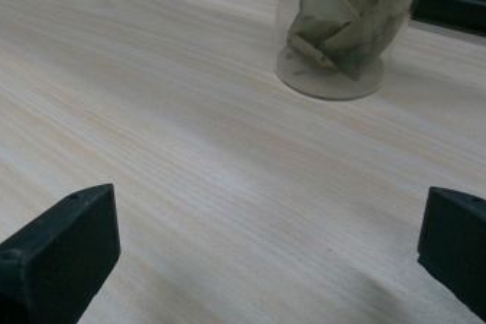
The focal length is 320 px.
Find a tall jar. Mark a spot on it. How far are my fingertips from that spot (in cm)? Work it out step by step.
Where the fingertips would meet: pixel (264, 191), depth ~ 11.2 cm
Tall jar: pixel (336, 33), depth ~ 14.3 cm
Ahead = object depth - fingertip depth = 14.3 - 11.2 = 3.1 cm
Right of the fingertips ~ 3.5 cm
Down from the fingertips ~ -7.0 cm
Straight-line distance = sqrt(ahead**2 + right**2 + down**2) = sqrt(3.1**2 + 3.5**2 + (-7.0)**2) = 8.4 cm
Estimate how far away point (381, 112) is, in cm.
15.9
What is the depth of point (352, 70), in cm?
15.5
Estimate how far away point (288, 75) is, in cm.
17.1
